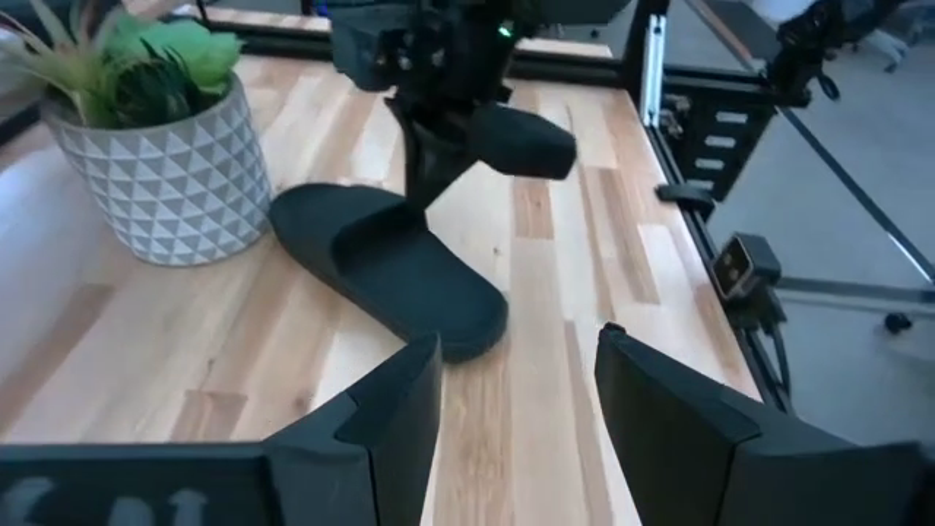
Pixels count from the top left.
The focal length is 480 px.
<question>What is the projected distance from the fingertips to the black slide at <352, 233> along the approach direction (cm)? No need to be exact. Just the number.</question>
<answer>25</answer>
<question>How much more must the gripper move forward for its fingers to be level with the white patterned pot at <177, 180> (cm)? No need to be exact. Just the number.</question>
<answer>25</answer>
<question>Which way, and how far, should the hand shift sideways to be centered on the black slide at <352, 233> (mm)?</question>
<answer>left 101</answer>
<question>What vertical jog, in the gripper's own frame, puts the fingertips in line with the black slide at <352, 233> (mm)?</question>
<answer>down 42</answer>
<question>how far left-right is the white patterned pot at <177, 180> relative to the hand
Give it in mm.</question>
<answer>left 226</answer>
